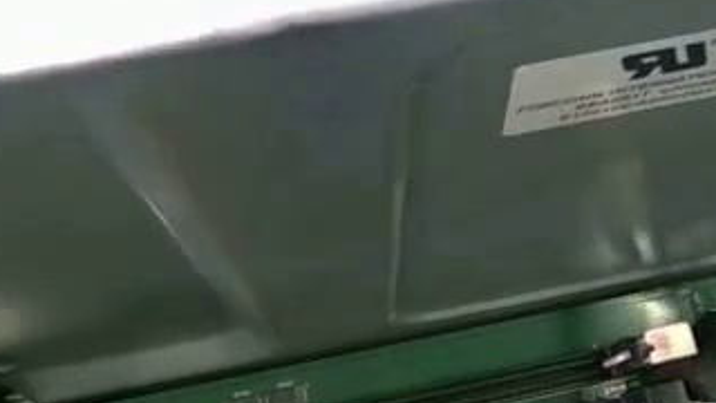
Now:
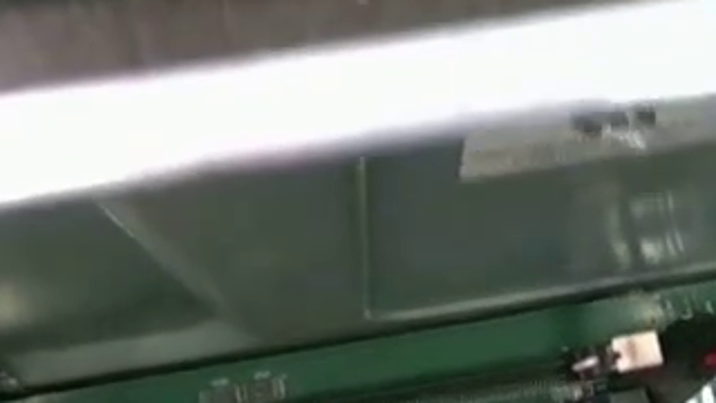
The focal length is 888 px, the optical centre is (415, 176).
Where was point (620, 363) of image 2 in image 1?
[653, 357]
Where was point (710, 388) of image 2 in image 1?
out of view
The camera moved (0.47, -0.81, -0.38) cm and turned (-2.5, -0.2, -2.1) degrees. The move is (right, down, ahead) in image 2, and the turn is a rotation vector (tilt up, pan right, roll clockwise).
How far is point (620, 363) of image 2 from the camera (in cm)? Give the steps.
Match in image 1: (653, 357)
Lens distortion: small
With the camera's turn undone = (653, 357) rotated by (2.5, 0.2, 2.1) degrees = (648, 326)
Shift in y = 326 − 363 = -37 px
Pixels from centre = 326 − 176 = 150 px
Depth = (focal length × move down − pixels from centre × move ahead) / shift = (888 × (-0.81) − 150 × (-0.38)) / (-37) = (-719.28 − (-57)) / (-37) = -662.28 / (-37) = 17.9 cm
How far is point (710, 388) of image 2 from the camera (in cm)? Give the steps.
Match in image 1: out of view, so can't triangulate
Depth by eye ≈ 18.7 cm
